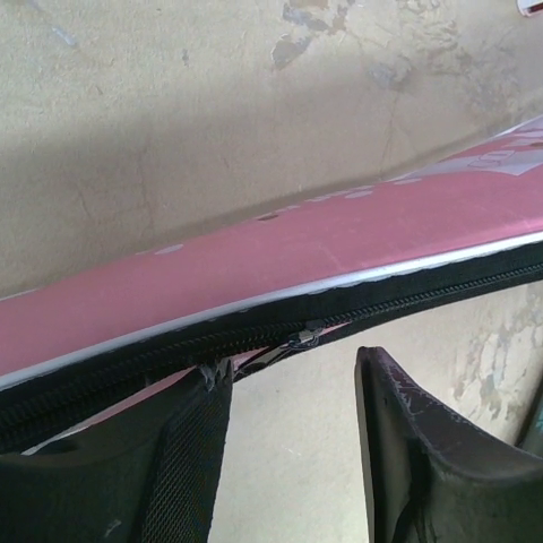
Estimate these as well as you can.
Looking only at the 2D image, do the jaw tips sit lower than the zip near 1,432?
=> No.
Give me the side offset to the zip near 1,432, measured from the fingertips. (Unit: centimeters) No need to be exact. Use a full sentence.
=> Measured left/right from the fingertips, the zip near 1,432 sits 7 cm left.
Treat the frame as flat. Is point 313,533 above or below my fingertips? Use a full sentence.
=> Point 313,533 appears below the fingertips in the frame.
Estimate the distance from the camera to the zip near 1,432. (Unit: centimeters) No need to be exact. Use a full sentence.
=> The distance from the camera to the zip near 1,432 is 11 cm.
